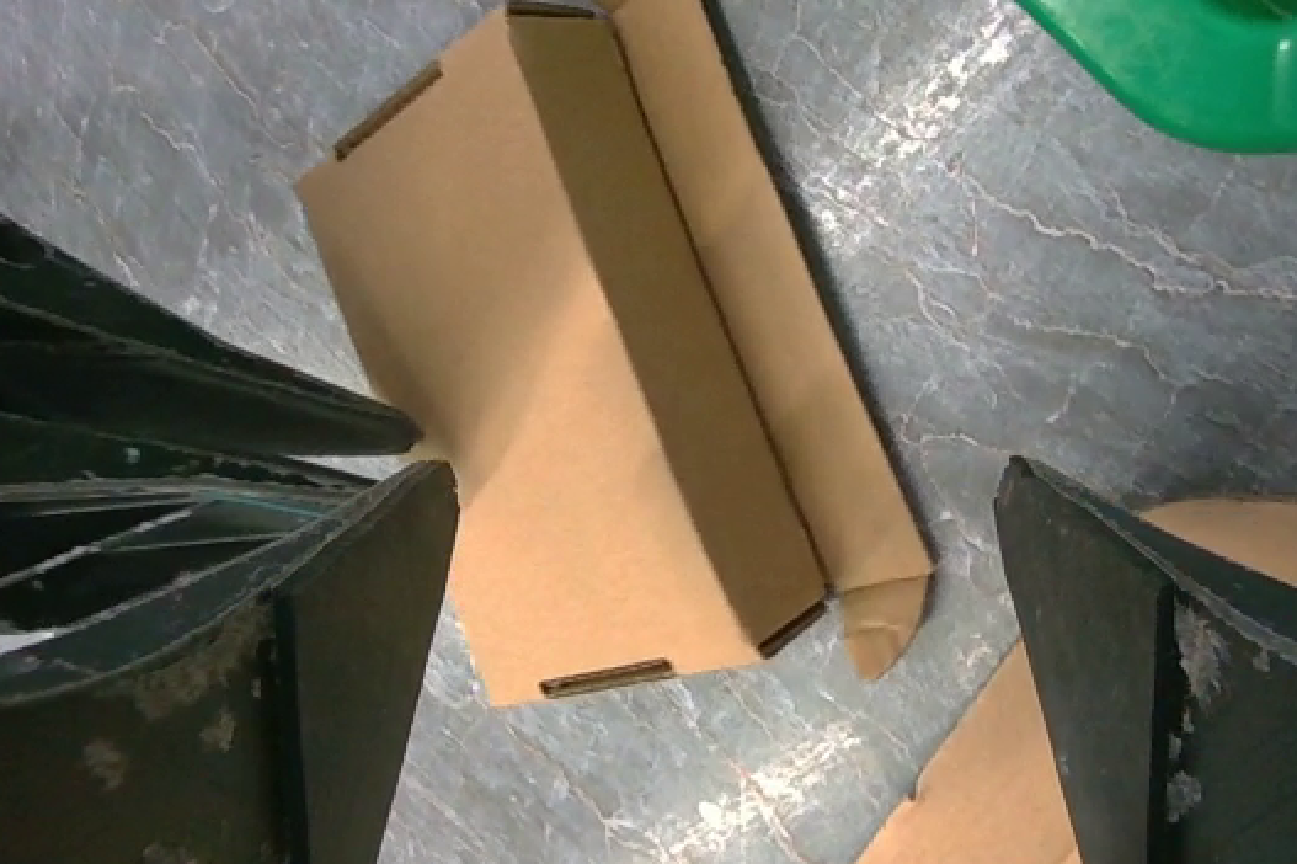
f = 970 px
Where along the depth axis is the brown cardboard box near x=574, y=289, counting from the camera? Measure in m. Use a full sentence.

From where the picture was taken, the brown cardboard box near x=574, y=289 is about 0.180 metres away.

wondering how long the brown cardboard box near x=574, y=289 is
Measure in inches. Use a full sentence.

The maximum extent of the brown cardboard box near x=574, y=289 is roughly 5.0 inches.

